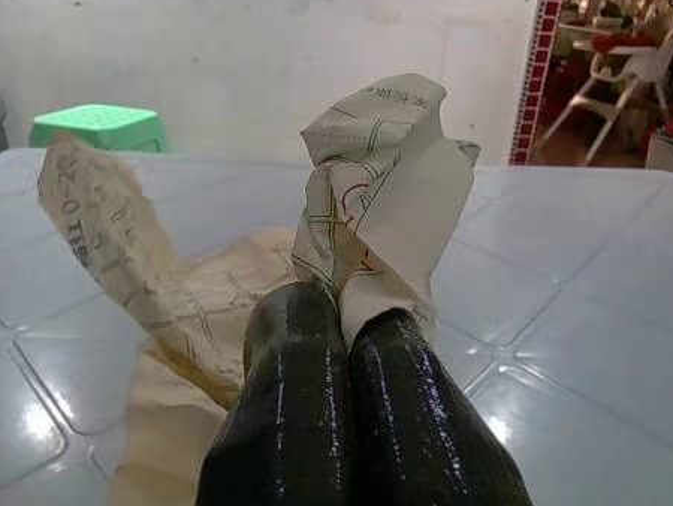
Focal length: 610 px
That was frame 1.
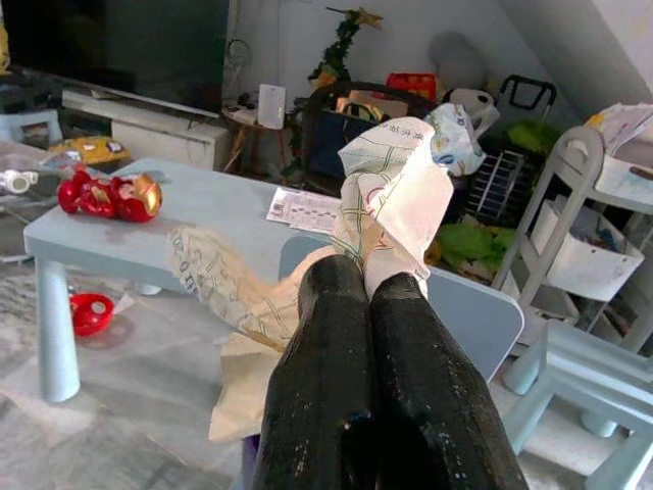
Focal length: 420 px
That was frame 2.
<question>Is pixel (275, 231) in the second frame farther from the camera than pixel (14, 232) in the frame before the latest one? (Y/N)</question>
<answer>Y.</answer>
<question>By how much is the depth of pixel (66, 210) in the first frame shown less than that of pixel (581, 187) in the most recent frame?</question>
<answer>42.1 in.</answer>
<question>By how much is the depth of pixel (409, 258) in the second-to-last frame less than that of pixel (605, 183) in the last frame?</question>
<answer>42.1 in.</answer>
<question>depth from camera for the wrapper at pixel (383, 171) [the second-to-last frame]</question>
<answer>Approx. 4.4 in.</answer>
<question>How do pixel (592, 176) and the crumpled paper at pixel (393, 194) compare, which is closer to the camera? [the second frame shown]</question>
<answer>The crumpled paper at pixel (393, 194).</answer>
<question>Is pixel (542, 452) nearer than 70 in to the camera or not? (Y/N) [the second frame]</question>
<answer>Y.</answer>
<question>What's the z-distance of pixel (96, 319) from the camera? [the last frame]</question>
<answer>Approx. 46.6 in.</answer>
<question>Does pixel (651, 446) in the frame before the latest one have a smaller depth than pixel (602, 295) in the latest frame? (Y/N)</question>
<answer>Y.</answer>
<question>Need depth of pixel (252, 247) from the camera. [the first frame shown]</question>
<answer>Approx. 6.1 in.</answer>
